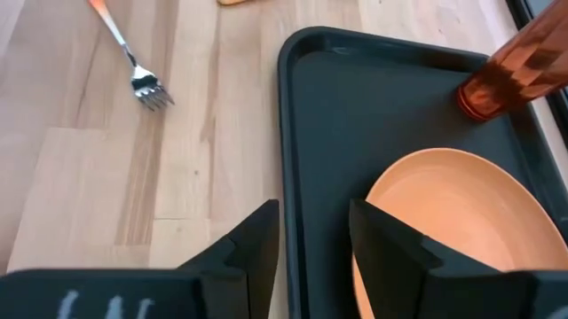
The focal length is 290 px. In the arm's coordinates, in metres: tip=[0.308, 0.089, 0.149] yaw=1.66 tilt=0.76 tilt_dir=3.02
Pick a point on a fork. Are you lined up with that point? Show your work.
Fork: at (151, 92)
Where the gripper would land if lowered straight down: (264, 248)
Offset right in the picture ≈ -0.115 m
Offset up in the picture ≈ 0.141 m
Picture right, in the arm's axes = (cos(yaw), sin(yaw)) = (cos(1.66), sin(1.66)) = (-0.089, 0.996)
Picture up, in the arm's axes = (-sin(yaw), cos(yaw)) = (-0.996, -0.089)
Move = offset right · picture right + offset up · picture up = -0.115 · (-0.089, 0.996) + 0.141 · (-0.996, -0.089) = (-0.130, -0.127) m
Goal = tip + move = (0.308, 0.089) + (-0.130, -0.127) = (0.178, -0.038) m
Length of the move = √((-0.130)² + (-0.127)²) = 0.182 m
Lined up (within 0.02 m)? 0.182 ≥ 0.02, so no
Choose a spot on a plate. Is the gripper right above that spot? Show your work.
Plate: at (442, 190)
Where the gripper would land if lowered straight down: (264, 248)
Offset right in the picture ≈ 0.195 m
Offset up in the picture ≈ 0.065 m
Picture right, in the arm's axes = (cos(yaw), sin(yaw)) = (cos(1.66), sin(1.66)) = (-0.089, 0.996)
Picture up, in the arm's axes = (-sin(yaw), cos(yaw)) = (-0.996, -0.089)
Move = offset right · picture right + offset up · picture up = 0.195 · (-0.089, 0.996) + 0.065 · (-0.996, -0.089) = (-0.082, 0.188) m
Goal = tip + move = (0.308, 0.089) + (-0.082, 0.188) = (0.226, 0.277) m
Length of the move = √((-0.082)² + 0.188²) = 0.205 m
Lined up (within 0.02 m)? 0.205 ≥ 0.02, so no
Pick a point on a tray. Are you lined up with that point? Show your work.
Tray: at (369, 110)
Where the gripper would land if lowered straight down: (264, 248)
Offset right in the picture ≈ 0.118 m
Offset up in the picture ≈ 0.157 m
Picture right, in the arm's axes = (cos(yaw), sin(yaw)) = (cos(1.66), sin(1.66)) = (-0.089, 0.996)
Picture up, in the arm's axes = (-sin(yaw), cos(yaw)) = (-0.996, -0.089)
Move = offset right · picture right + offset up · picture up = 0.118 · (-0.089, 0.996) + 0.157 · (-0.996, -0.089) = (-0.167, 0.104) m
Goal = tip + move = (0.308, 0.089) + (-0.167, 0.104) = (0.141, 0.193) m
Length of the move = √((-0.167)² + 0.104²) = 0.197 m
Lined up (within 0.02 m)? 0.197 ≥ 0.02, so no
